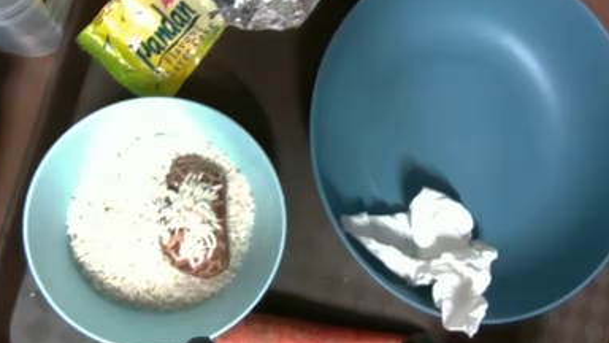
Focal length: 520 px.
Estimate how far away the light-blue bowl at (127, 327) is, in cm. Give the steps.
Real span ~ 12.0 cm
Edge pixels: (28, 264), (278, 184)
Span in pixels = sqrt((278 - 28)**2 + (264 - 184)**2) = 262 px
Distance from the camera = focal length * real span / span in pixels = 520 * 12.0 / 262 = 23.8 cm
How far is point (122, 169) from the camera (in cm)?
27.1
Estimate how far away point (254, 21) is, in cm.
28.7
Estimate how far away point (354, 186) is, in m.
0.306
